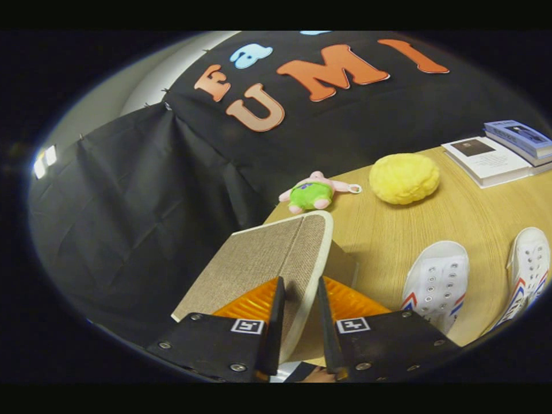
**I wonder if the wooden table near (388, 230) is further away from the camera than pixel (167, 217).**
no

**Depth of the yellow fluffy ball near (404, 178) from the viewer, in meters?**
It's about 0.272 meters away.

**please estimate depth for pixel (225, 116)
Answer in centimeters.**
80.0 centimeters, roughly.

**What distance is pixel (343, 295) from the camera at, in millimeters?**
Close to 104 millimeters.

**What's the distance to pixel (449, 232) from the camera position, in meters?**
About 0.198 meters from the camera.

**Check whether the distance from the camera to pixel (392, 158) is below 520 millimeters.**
yes

